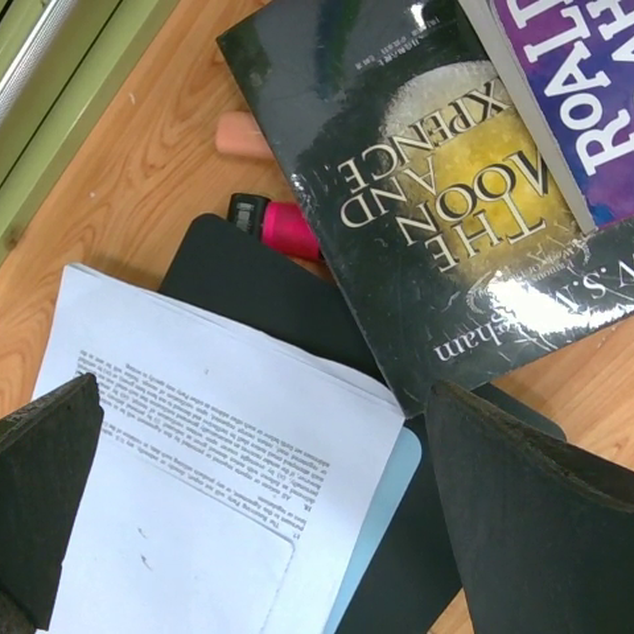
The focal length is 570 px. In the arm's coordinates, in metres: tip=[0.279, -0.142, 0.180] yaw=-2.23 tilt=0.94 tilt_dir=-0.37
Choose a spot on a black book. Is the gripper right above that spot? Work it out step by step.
Black book: at (477, 280)
Spot straight below the gripper: (367, 358)
Gap right in the picture: about 0.051 m
Gap up in the picture: about 0.037 m
Picture right, in the arm's axes = (cos(yaw), sin(yaw)) = (cos(-2.23), sin(-2.23)) = (-0.612, -0.790)
Picture up, in the arm's axes = (-sin(yaw), cos(yaw)) = (0.790, -0.612)
Move = gap right * picture right + gap up * picture up = 0.051 * (-0.612, -0.790) + 0.037 * (0.790, -0.612) = (-0.002, -0.063) m
Goal = tip + move = (0.279, -0.142) + (-0.002, -0.063) = (0.277, -0.205) m
Distance to move = sqrt((-0.002)^2 + (-0.063)^2) = 0.063 m
Lined up (within 0.02 m)? 0.063 >= 0.02, so no
